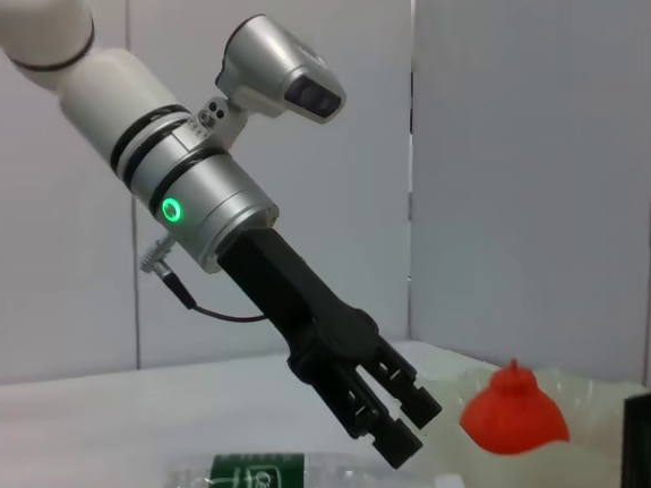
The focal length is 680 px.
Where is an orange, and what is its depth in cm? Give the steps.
Location: (515, 413)
Edges: (478, 445), (546, 395)
Size in the image = √((546 - 478)² + (445 - 395)²) = 84 px
True size ≈ 6.8 cm
Depth = focal length · true size / size in the image = 680 · 6.8 / 84 = 55.0 cm
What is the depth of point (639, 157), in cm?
71.4
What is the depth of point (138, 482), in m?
0.522
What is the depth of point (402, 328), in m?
1.066
